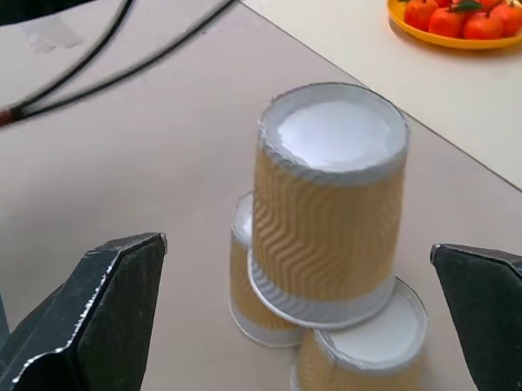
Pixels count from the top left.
* **the cup @ (334, 139) actual length:** 10cm
* **gripper opening for the cup @ (334, 139):** 6cm
* **lens-to-cup @ (334, 139) distance:** 16cm
